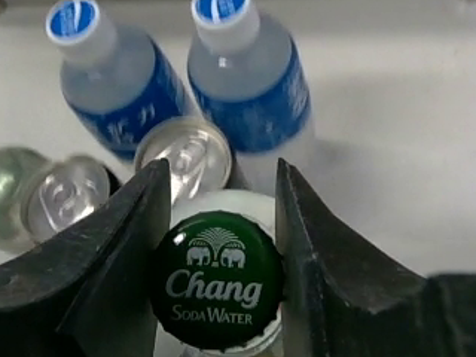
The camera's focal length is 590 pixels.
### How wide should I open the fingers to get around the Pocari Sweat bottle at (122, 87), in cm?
Probably around 5.9 centimeters.

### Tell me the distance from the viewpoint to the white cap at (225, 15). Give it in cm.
It's about 27.6 centimeters away.

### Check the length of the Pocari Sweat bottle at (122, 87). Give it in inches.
Estimated 3.4 inches.

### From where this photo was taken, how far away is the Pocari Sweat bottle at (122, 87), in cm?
Close to 31.8 centimeters.

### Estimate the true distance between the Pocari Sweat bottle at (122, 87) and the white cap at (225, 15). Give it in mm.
Estimated: 77 millimeters.

